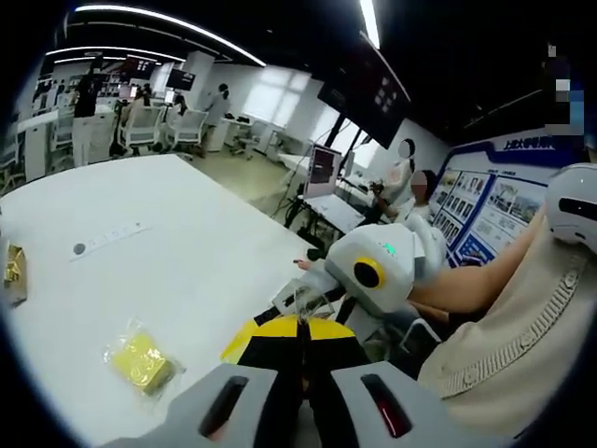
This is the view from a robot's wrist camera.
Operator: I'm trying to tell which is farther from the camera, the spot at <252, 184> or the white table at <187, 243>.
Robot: the spot at <252, 184>
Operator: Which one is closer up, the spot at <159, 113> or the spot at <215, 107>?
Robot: the spot at <159, 113>
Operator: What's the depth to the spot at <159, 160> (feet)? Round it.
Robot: roughly 3 feet
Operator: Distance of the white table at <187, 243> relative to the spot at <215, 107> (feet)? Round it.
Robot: roughly 11 feet
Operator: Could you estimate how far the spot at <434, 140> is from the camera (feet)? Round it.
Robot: roughly 11 feet
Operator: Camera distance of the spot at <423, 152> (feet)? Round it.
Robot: roughly 12 feet
